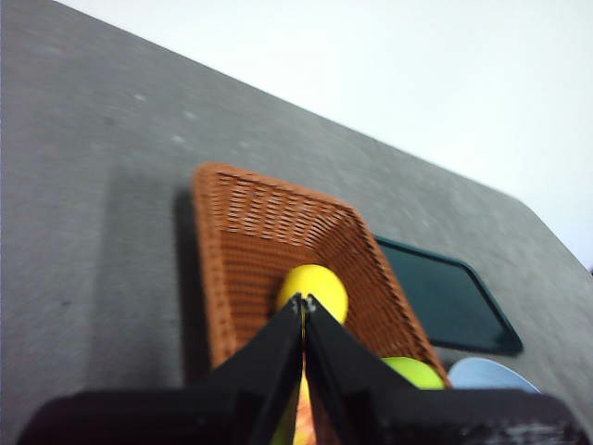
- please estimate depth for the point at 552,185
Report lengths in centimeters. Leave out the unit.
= 115.7
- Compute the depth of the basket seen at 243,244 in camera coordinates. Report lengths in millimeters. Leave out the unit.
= 410
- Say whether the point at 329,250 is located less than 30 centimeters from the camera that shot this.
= no
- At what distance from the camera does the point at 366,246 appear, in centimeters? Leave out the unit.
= 43.3
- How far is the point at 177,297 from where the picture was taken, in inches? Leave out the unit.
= 13.2
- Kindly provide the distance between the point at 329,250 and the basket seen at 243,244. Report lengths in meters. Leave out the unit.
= 0.099
